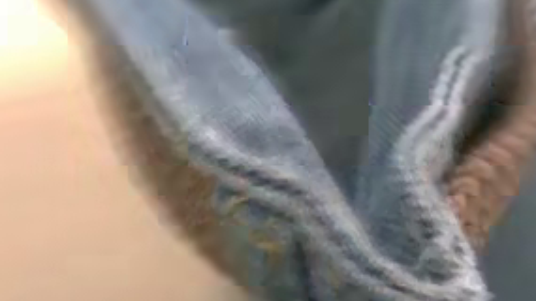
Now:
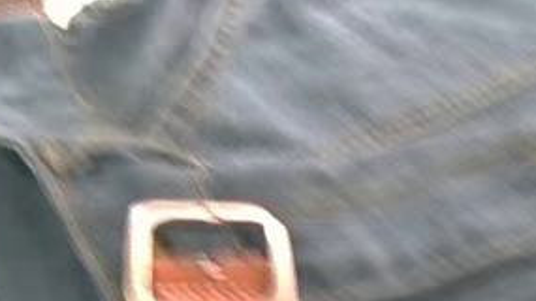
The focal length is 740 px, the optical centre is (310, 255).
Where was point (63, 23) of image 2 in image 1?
out of view
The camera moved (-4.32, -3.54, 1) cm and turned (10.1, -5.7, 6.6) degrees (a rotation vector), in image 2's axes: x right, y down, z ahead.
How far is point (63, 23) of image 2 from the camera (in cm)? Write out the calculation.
In image 1: out of view, so can't triangulate
Estimated depth ≈ 31.9 cm
